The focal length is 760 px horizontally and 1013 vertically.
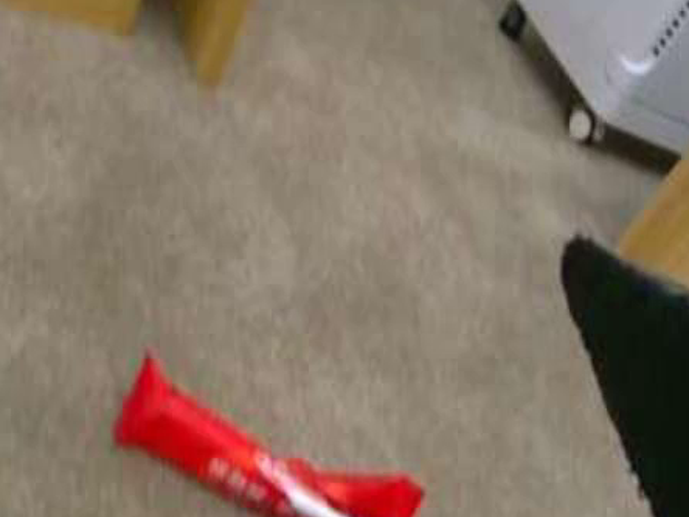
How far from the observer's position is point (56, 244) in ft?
2.013

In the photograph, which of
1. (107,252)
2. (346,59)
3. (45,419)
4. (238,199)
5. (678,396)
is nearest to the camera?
(678,396)

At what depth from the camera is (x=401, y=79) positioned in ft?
3.974

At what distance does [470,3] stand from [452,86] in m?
0.381

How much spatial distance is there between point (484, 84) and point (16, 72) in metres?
0.902

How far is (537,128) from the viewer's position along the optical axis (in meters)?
1.413

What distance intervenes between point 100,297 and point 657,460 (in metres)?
0.559

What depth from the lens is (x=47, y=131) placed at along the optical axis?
686 millimetres

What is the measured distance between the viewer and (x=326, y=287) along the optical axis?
79.2 cm

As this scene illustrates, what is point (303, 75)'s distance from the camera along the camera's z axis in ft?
3.407

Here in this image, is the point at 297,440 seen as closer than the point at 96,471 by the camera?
No

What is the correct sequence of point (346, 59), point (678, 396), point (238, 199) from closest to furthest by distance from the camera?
point (678, 396), point (238, 199), point (346, 59)

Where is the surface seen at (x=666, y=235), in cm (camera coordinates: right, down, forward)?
(44.9, -2.4, 118.4)

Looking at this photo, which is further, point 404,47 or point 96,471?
point 404,47

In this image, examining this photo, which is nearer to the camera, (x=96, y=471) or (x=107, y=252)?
(x=96, y=471)

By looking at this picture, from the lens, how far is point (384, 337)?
2.620ft

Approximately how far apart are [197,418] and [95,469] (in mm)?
80

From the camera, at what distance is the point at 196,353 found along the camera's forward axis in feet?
2.090

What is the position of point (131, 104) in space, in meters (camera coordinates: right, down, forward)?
(-0.229, -0.123, 0.782)

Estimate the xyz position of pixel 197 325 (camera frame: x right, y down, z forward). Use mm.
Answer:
(-132, 45, 658)

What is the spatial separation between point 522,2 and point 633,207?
1.281 ft

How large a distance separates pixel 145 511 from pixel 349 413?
23.2 centimetres

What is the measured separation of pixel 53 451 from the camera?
507 millimetres
